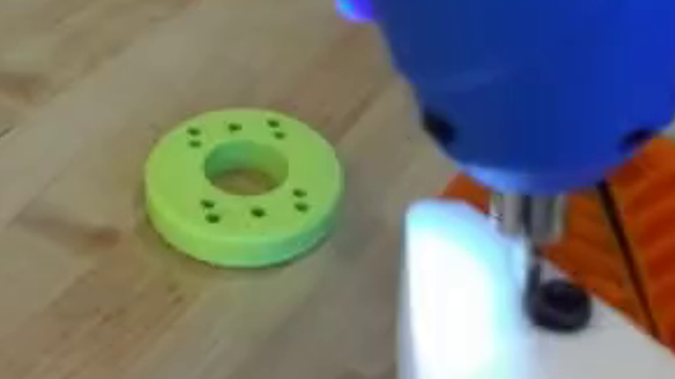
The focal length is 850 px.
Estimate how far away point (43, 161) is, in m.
0.398
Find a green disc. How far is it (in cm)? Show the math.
Location: (240, 231)
Edge pixels: (145, 188), (340, 188)
Apparent span = 340 − 145 = 195 px
Actual span ≈ 8.6 cm
Depth = focal length × actual span ÷ apparent span = 850 × 8.6 ÷ 195 = 37.5 cm
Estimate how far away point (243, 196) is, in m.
0.370
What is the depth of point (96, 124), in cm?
42.4
